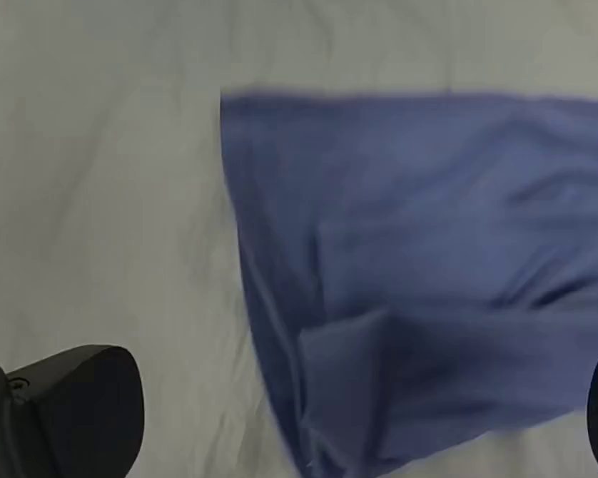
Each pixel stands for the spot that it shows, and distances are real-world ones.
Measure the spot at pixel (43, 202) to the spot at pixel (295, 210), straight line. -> roughly 16.5 cm
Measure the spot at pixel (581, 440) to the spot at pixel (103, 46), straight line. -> roughly 46.5 cm
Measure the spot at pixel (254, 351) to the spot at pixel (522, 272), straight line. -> roughly 16.6 cm
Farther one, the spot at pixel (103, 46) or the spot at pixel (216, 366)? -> the spot at pixel (103, 46)
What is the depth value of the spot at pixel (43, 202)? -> roughly 23.5 cm
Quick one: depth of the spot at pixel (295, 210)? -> roughly 24.2 cm
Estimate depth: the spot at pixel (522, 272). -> roughly 22.8 cm
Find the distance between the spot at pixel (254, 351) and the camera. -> roughly 20.9 cm
